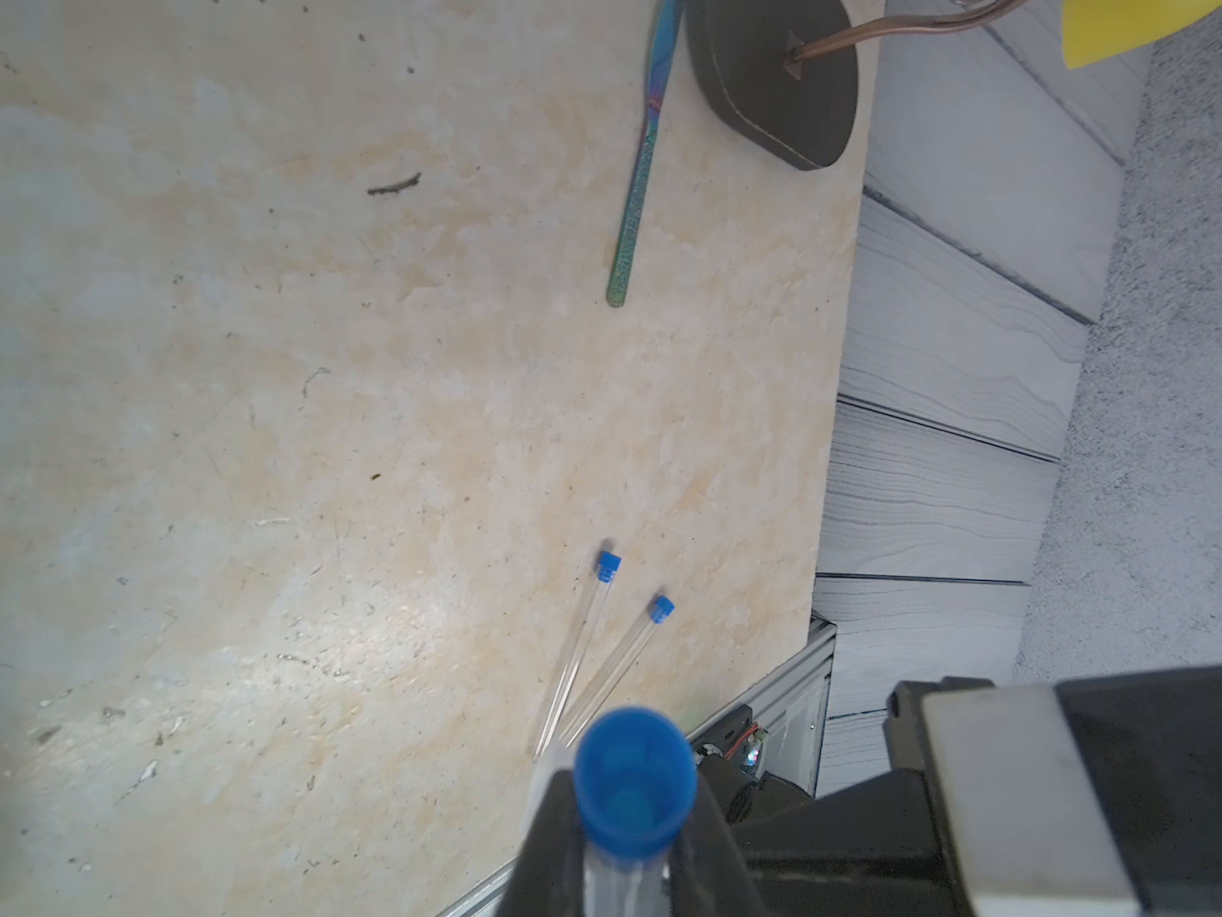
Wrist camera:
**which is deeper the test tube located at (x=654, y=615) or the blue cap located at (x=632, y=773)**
The test tube.

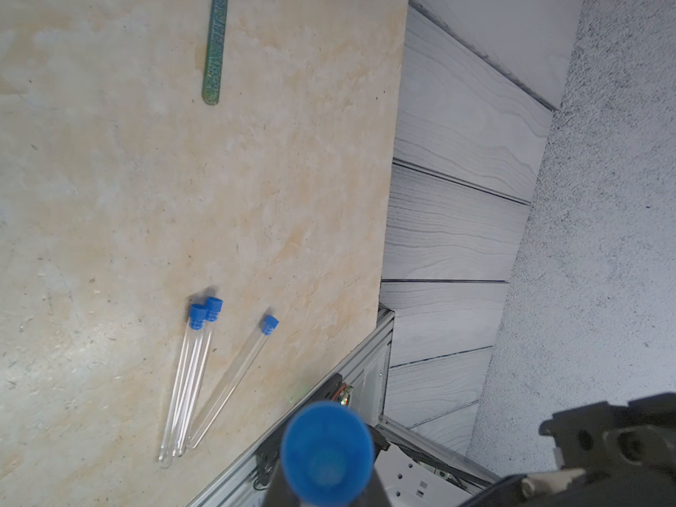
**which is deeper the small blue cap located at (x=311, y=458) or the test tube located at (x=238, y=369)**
The test tube.

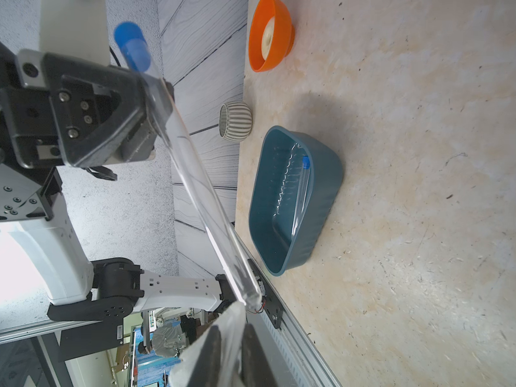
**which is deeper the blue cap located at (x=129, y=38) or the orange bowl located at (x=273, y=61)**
The orange bowl.

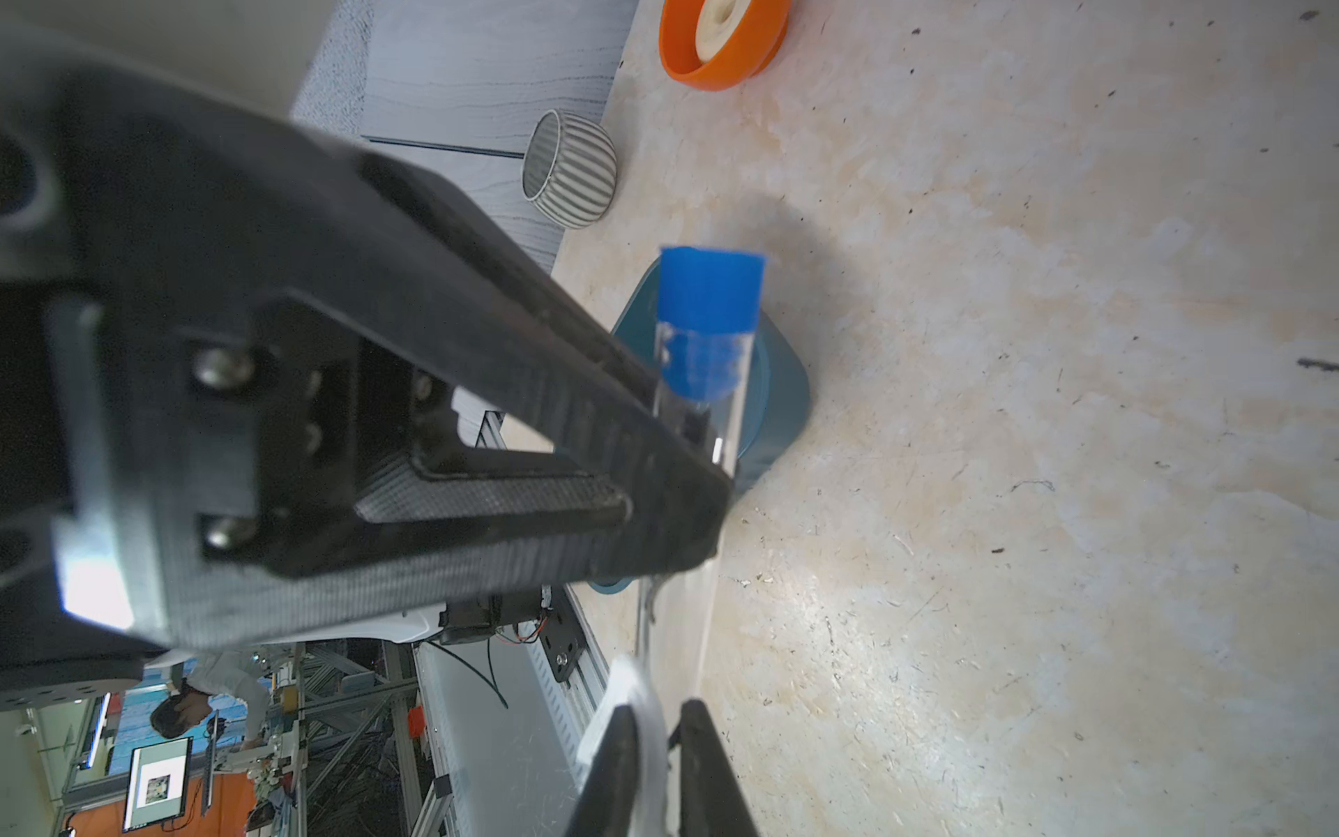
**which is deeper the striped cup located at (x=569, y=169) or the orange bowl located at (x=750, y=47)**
The striped cup.

